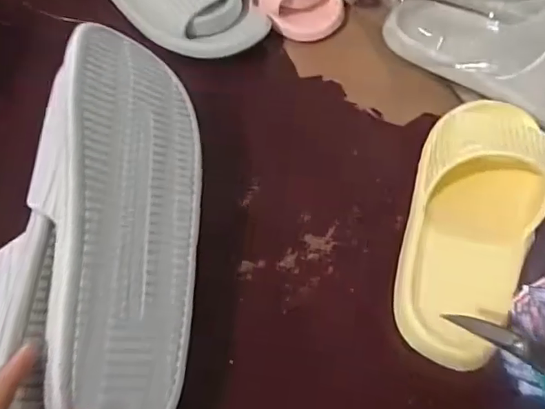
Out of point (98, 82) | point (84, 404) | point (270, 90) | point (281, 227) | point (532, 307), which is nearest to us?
point (84, 404)

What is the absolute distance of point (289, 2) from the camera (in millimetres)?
511

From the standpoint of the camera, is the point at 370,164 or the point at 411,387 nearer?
the point at 411,387

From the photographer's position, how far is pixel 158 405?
320mm

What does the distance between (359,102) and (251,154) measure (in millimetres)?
131

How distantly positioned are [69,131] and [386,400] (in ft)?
0.939

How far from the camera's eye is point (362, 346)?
39.7 cm

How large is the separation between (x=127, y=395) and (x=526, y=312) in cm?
26.8

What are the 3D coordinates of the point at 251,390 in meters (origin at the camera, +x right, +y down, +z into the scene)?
(-0.015, 0.126, 0.379)

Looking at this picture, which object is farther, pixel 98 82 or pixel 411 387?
pixel 411 387

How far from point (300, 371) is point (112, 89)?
242 mm

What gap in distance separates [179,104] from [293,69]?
162mm

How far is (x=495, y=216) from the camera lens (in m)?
0.421

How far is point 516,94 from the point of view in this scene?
48.3cm

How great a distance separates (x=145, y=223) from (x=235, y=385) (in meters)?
0.133

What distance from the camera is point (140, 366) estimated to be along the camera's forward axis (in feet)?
1.027

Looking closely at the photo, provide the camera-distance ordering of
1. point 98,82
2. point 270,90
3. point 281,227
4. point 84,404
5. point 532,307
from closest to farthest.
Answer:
point 84,404 → point 98,82 → point 532,307 → point 281,227 → point 270,90

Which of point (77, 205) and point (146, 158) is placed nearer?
point (77, 205)

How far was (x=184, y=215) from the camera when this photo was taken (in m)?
0.358

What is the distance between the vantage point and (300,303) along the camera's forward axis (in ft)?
1.315

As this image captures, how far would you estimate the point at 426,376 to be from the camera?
1.275 ft

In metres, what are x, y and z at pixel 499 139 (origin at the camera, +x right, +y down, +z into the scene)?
(0.200, -0.060, 0.443)

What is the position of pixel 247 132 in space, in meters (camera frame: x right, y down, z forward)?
(-0.023, -0.067, 0.448)
